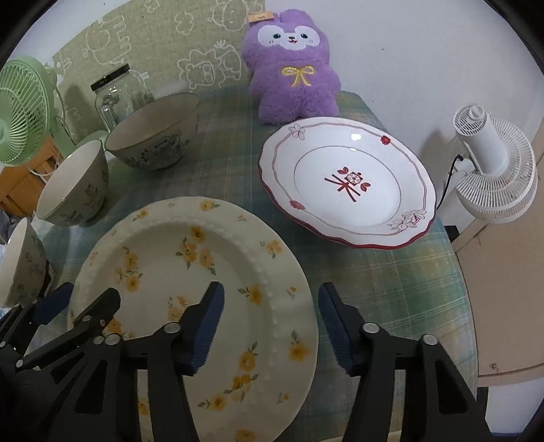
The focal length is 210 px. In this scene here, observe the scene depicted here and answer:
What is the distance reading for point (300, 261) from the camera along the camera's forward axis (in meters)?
0.17

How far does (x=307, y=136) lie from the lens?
0.735ft

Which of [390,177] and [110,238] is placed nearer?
[110,238]

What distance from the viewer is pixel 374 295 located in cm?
14.5

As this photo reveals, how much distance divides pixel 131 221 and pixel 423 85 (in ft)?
1.98

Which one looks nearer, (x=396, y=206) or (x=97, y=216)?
(x=396, y=206)

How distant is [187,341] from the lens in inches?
2.63

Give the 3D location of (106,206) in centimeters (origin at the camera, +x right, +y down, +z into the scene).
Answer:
(-22.0, -2.3, 21.6)

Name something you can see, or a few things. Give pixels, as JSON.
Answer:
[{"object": "white fan", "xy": [491, 169]}]

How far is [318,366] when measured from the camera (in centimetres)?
11.9

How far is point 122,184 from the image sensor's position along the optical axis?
235 millimetres

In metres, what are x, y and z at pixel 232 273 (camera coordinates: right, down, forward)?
(-0.028, 0.037, 0.144)

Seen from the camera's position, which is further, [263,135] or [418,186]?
[263,135]

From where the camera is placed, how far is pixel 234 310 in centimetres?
13.5

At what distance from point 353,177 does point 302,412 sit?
8.57 inches

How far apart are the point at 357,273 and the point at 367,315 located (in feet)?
0.12

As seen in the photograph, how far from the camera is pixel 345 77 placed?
345mm

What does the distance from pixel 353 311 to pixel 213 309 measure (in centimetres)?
6.7
